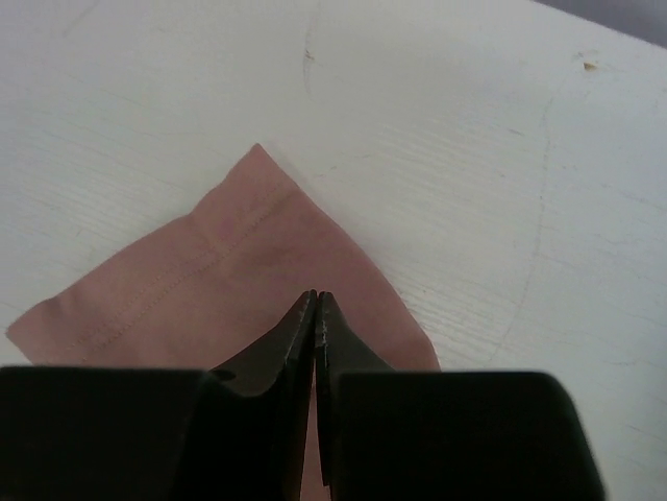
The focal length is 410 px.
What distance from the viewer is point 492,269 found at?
0.602ft

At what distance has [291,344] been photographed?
0.310 feet

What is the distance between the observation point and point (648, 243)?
0.603ft

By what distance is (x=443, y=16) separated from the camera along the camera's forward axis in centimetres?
19.5

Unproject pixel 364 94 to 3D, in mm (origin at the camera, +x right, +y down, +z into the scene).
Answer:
(14, -76, 192)

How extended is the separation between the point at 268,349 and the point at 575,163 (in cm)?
17.1

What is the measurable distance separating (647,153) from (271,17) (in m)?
0.189

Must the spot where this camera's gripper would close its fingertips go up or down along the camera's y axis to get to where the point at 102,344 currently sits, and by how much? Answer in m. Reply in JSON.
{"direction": "down", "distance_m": 0.022}

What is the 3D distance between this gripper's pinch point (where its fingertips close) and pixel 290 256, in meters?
0.041

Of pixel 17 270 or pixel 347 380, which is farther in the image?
pixel 17 270

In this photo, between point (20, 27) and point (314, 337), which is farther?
point (20, 27)

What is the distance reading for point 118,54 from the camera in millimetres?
194

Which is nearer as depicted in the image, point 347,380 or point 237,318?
point 347,380

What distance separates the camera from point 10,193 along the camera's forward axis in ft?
0.620

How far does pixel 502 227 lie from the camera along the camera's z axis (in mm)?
185

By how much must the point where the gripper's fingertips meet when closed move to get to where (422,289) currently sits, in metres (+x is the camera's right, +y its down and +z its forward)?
(0.046, -0.002, 0.034)

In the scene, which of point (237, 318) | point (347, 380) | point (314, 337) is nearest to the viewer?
point (347, 380)

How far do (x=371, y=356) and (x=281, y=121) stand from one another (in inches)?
5.37

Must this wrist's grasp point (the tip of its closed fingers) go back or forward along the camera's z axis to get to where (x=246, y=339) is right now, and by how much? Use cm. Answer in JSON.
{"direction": "forward", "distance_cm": 3.1}

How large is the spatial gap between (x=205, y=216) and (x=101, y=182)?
0.173 feet

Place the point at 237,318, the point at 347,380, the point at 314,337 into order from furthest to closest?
the point at 237,318
the point at 314,337
the point at 347,380

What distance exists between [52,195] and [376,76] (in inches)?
6.38

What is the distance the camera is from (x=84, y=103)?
0.632ft

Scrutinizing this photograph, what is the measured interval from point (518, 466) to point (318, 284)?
15.4cm

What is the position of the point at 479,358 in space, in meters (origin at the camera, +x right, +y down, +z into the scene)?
(0.065, 0.045, 0.180)

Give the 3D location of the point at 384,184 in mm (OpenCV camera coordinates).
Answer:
(23, -33, 188)

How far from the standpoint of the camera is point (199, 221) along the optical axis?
18.6 cm
